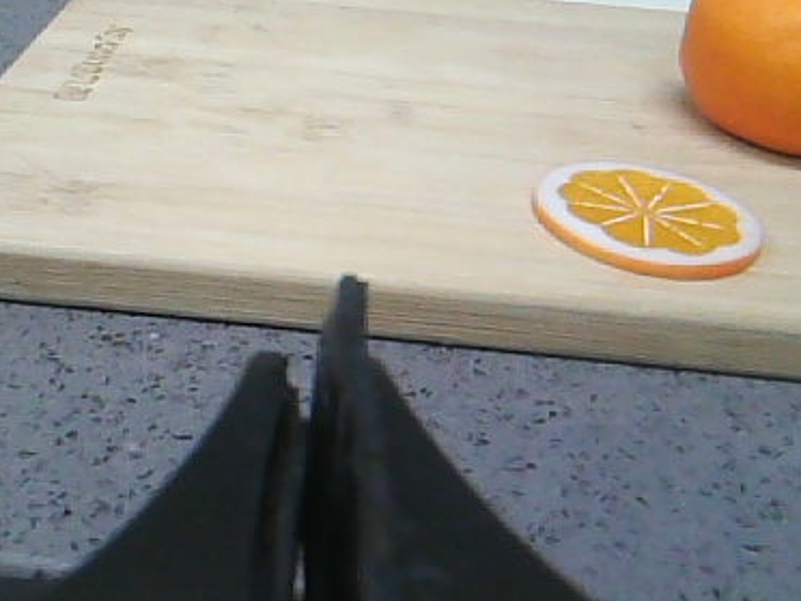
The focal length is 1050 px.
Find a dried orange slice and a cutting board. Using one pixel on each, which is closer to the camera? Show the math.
Dried orange slice: at (640, 218), depth ≈ 27.5 cm
Cutting board: at (209, 143), depth ≈ 30.5 cm
Depths: 27.5 < 30.5
Closer: dried orange slice
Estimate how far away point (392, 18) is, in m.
0.416
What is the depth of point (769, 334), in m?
0.246
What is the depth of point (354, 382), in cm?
10.8
